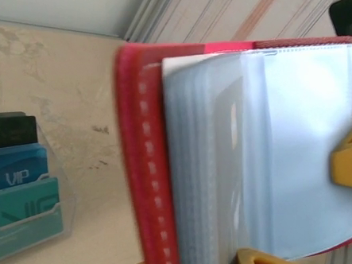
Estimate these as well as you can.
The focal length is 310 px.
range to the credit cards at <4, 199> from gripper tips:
0.25 metres
